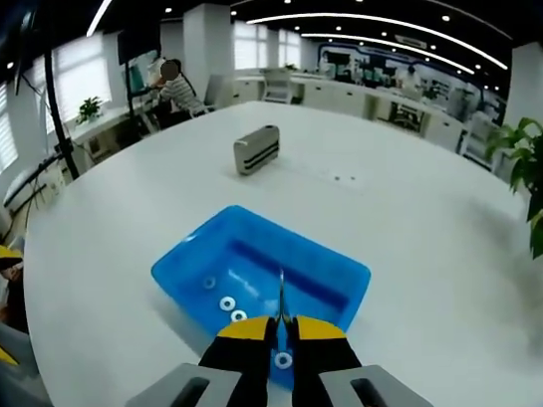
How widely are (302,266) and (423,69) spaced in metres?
5.540

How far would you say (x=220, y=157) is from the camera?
0.468m

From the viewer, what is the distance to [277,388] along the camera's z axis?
0.127 meters

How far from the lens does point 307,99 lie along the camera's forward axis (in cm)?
242.2

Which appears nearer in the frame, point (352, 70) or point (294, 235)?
point (294, 235)

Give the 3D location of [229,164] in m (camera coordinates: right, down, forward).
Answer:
(-0.089, -0.083, 0.438)

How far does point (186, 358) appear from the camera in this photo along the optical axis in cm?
14.6

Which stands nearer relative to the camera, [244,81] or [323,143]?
[323,143]

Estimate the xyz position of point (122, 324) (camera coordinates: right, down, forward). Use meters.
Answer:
(-0.169, 0.131, 0.162)

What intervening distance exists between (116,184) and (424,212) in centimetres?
65.4

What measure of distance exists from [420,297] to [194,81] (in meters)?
4.363

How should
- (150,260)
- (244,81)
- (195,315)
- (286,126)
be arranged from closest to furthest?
(195,315), (150,260), (286,126), (244,81)

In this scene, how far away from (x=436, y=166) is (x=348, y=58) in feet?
16.963

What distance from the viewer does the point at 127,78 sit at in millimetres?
1168

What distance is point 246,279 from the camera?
0.218 meters

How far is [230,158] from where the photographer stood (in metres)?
0.461

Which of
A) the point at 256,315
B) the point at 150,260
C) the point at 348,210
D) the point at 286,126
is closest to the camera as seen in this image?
the point at 256,315

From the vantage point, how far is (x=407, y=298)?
187 millimetres

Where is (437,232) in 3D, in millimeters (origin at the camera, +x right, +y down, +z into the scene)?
(272, 43, 265)

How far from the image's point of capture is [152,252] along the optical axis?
249 millimetres

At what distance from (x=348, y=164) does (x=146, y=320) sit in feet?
1.488

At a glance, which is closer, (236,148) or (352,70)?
(236,148)

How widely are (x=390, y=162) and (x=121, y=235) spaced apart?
0.584m
